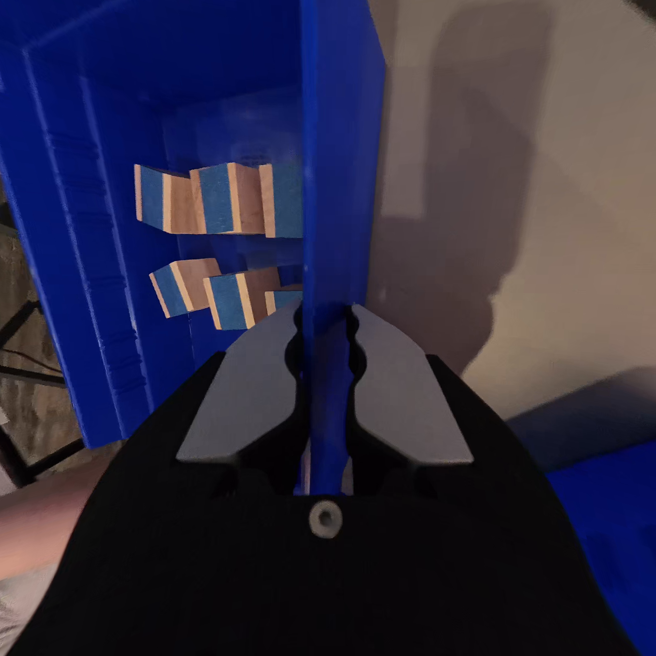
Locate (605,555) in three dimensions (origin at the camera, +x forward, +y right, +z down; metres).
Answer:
(0.112, 0.113, 0.093)

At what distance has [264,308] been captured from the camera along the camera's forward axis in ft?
0.635

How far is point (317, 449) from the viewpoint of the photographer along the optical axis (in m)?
0.133

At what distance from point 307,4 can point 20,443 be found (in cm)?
463.3

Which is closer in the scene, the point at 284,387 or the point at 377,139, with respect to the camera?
the point at 284,387

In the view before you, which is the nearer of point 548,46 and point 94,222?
point 548,46

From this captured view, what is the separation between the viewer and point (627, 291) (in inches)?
5.19

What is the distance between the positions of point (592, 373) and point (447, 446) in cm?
13.9

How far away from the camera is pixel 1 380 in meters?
2.956

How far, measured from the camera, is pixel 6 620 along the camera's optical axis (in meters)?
0.332

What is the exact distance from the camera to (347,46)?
9.5 centimetres

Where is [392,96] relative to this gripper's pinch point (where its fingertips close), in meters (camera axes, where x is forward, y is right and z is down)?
(0.008, 0.036, -0.117)

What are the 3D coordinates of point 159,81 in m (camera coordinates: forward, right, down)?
(0.174, -0.107, -0.156)

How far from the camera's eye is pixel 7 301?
2205mm

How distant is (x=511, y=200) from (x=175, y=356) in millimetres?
283

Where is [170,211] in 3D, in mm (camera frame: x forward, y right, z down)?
(190, -108, -80)

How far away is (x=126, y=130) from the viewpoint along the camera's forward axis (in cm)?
19.8

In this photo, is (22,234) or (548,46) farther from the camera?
(22,234)

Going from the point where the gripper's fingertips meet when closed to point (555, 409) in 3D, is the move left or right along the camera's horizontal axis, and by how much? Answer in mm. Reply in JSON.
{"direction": "right", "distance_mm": 132}

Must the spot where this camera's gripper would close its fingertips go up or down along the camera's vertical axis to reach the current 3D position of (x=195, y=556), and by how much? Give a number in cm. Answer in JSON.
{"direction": "down", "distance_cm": 4.6}

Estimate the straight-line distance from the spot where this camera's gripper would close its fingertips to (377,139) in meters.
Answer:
0.096

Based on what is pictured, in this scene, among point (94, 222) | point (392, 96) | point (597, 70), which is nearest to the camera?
point (597, 70)

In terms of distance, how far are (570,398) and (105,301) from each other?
31.7cm

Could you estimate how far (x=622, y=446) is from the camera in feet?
0.492

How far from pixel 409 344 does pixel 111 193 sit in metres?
0.236

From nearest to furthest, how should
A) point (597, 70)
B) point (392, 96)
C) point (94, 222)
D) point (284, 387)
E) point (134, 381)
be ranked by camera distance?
point (284, 387)
point (597, 70)
point (392, 96)
point (94, 222)
point (134, 381)

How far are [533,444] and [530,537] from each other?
153 mm
